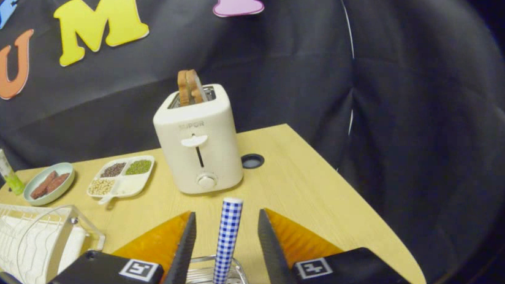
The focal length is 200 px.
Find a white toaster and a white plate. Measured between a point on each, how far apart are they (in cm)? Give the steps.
White toaster: at (195, 127), depth ≈ 26.2 cm
White plate: at (62, 167), depth ≈ 46.9 cm
Offset in the image plane ≈ 51.5 cm
Depth offset = 46.9 - 26.2 = 20.7 cm
Total distance = √(offset in the image plane² + depth offset²) = √(51.5² + 20.7²) = 55.5 cm
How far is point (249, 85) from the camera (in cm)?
58.5
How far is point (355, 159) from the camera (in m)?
0.697
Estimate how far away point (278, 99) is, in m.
0.613
